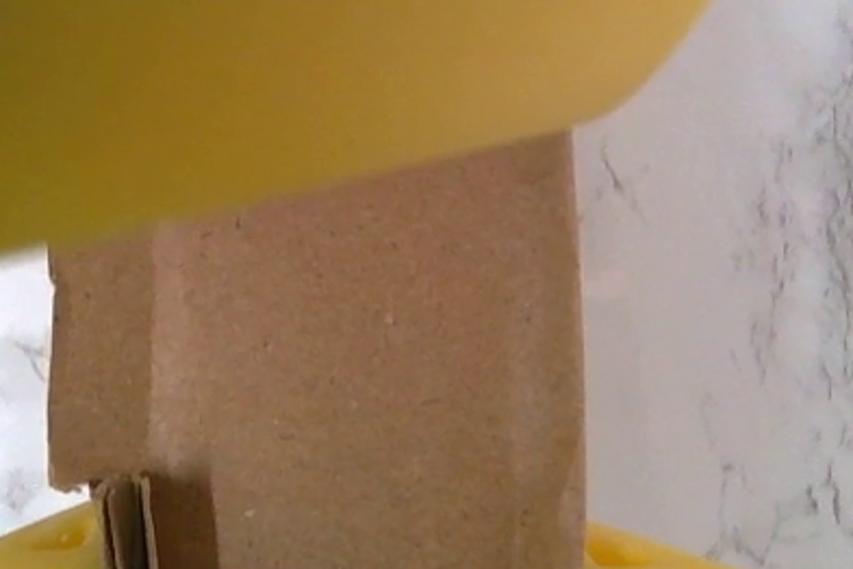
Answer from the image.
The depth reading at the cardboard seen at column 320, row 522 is seven centimetres.
